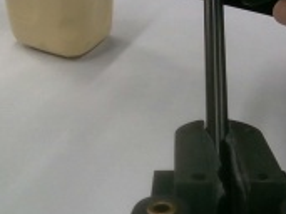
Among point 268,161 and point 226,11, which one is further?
point 226,11

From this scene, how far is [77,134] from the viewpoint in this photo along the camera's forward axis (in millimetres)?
280

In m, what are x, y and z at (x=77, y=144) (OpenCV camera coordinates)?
(-0.047, 0.028, 0.271)

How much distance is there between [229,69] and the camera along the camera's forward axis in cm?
38.1

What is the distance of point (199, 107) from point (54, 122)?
4.87 inches

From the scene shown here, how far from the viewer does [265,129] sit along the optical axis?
11.88 inches

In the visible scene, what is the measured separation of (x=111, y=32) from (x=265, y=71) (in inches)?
7.07

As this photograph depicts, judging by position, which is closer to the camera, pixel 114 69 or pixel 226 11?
pixel 114 69

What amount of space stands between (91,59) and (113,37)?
0.058 m

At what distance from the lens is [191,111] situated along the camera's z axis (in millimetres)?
317

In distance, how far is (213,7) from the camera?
125 mm

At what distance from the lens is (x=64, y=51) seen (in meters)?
0.362

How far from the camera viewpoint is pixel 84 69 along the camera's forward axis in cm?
35.9

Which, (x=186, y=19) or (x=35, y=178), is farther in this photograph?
(x=186, y=19)

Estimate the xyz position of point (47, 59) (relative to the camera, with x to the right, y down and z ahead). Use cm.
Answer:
(-9.1, -4.6, 36.8)

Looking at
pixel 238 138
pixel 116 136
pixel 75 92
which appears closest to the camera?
pixel 238 138

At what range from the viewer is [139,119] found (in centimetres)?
30.1

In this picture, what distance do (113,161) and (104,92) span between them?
8.7cm

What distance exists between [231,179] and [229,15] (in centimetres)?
45.5

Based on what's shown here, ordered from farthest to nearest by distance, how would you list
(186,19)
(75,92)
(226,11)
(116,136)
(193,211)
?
(226,11) → (186,19) → (75,92) → (116,136) → (193,211)

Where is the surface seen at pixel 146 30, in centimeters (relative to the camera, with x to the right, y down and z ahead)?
(0.5, -9.0, 44.1)

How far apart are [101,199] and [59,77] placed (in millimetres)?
149

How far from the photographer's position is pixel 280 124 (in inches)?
12.18
